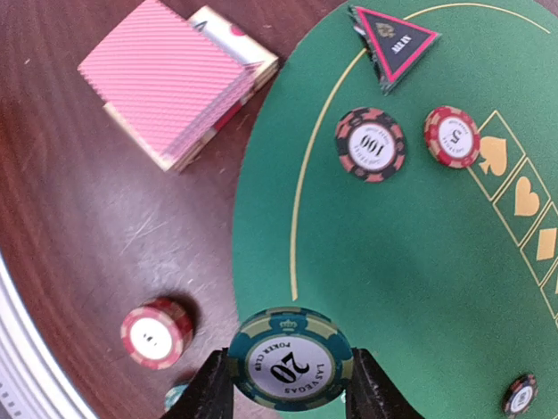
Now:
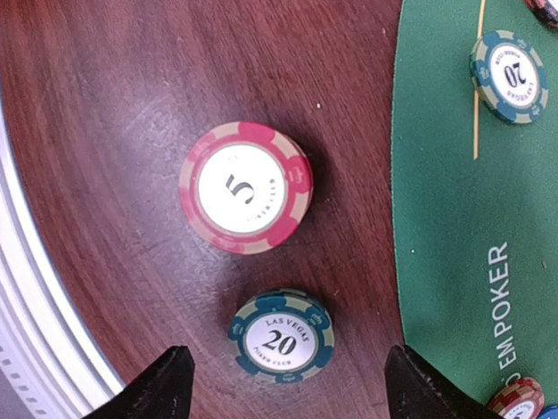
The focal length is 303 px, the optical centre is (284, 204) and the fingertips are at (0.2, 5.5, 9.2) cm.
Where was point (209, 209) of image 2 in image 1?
[138, 348]
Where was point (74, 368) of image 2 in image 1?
out of view
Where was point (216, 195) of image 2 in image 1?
[140, 341]
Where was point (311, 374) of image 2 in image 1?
out of view
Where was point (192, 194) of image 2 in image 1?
[129, 341]
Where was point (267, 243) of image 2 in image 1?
[168, 363]
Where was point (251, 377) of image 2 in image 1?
out of view
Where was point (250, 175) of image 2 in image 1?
[152, 333]
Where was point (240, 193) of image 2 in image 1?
[150, 341]
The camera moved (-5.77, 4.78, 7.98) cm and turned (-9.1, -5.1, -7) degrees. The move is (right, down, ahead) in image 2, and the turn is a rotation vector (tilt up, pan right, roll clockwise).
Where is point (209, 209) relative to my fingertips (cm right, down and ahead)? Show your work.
In image 1: (138, 348)
Lens distortion: too large to triangulate
Estimated depth ≈ 8.9 cm
Right of the camera = (x − centre x) × depth / focal length = (209 − 284) × 8.9 / 303 = -2.2 cm
Down from the camera = (y − centre y) × depth / focal length = (209 − 204) × 8.9 / 303 = 0.1 cm
Offset = (right, down, depth) − fingertips = (-2.2, 0.1, 8.9) − (0.2, 5.5, 9.2) = (-2.4, -5.4, -0.3) cm
Between the fingers? no
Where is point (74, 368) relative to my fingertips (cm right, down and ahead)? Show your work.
In image 1: out of view, so can't triangulate
Estimated depth ≈ 12.9 cm
Right of the camera ≈ -12.3 cm
Down from the camera ≈ 9.6 cm
Offset = (right, down, depth) − fingertips = (-12.3, 9.6, 12.9) − (0.2, 5.5, 9.2) = (-12.5, 4.1, 3.7) cm
Between the fingers? no
